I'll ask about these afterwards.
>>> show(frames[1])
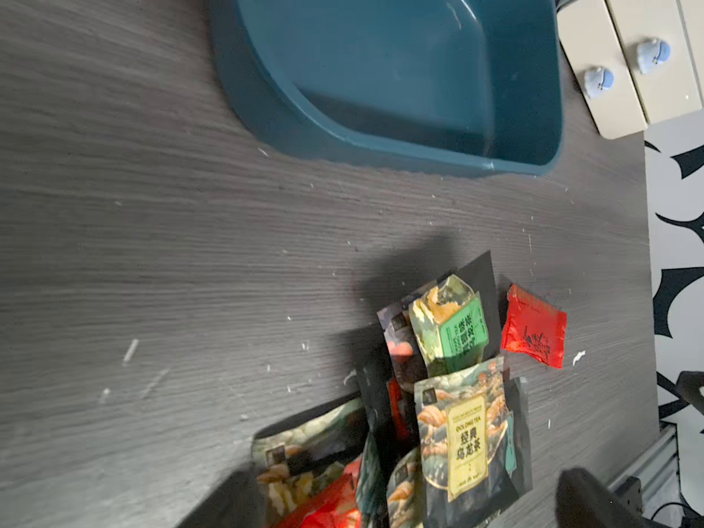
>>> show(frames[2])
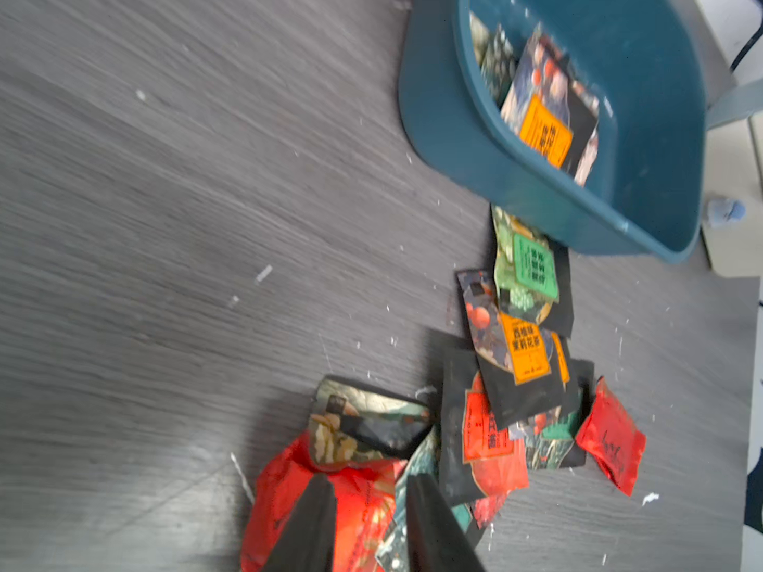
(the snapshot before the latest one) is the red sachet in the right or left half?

Right

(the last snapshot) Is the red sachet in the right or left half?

Right

